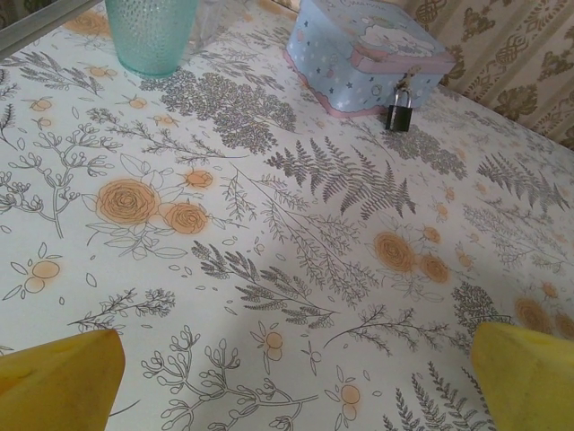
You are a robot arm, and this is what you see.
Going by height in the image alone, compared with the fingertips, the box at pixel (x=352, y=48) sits higher.
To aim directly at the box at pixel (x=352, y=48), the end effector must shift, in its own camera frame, up.
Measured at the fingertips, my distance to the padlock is 373 millimetres.
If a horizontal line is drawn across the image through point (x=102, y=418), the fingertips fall above it.
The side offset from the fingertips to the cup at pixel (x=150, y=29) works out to 116 millimetres to the left.
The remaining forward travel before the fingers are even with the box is 313 millimetres.
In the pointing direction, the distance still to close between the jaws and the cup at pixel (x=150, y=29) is 248 millimetres.
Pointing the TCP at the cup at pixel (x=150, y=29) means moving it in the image up.
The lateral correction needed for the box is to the right.
